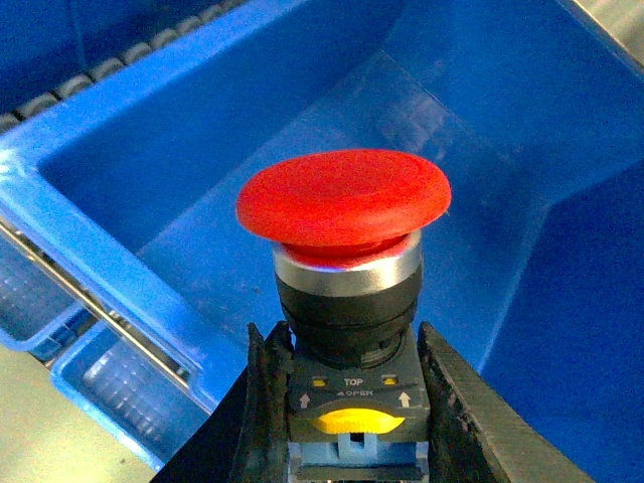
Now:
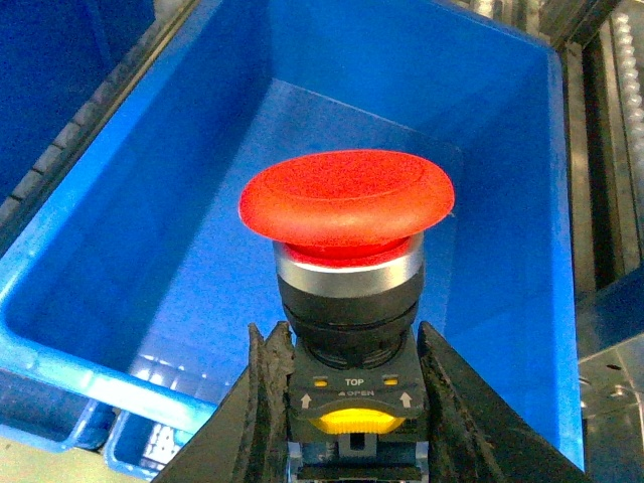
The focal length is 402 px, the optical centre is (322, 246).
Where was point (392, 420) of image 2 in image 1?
moved
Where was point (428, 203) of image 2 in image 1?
moved
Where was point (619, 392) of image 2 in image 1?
out of view
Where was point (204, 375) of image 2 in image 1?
hidden
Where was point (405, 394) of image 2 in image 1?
moved
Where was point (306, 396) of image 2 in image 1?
moved
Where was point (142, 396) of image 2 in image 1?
hidden
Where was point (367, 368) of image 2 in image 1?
moved
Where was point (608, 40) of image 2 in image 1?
out of view
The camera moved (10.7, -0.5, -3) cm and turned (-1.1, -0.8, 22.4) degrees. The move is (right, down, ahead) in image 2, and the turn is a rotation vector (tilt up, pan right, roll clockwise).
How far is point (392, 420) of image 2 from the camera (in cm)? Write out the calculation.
Match in image 1: it moved, so can't triangulate
Depth by eye: about 7.5 cm
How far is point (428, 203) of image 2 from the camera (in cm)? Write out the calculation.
Match in image 1: it moved, so can't triangulate
Depth by eye: about 6.9 cm
